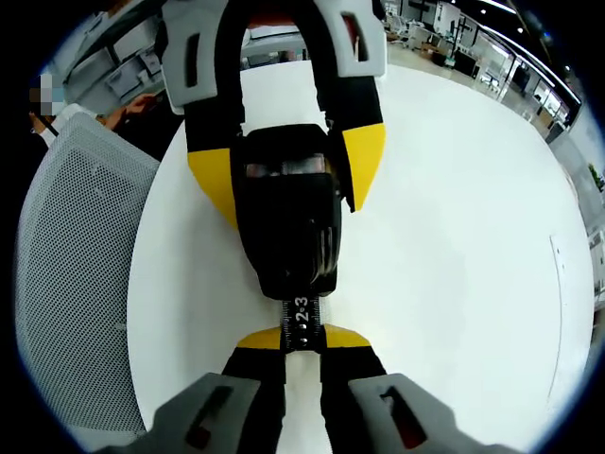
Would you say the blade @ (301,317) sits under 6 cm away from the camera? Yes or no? No.
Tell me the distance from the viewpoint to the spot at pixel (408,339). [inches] 4.5 in.
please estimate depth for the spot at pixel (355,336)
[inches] 3.4 in.
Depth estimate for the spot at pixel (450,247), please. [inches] 5.4 in.
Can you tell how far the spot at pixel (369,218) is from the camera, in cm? 15.2 cm.
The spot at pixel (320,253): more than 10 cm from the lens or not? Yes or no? No.
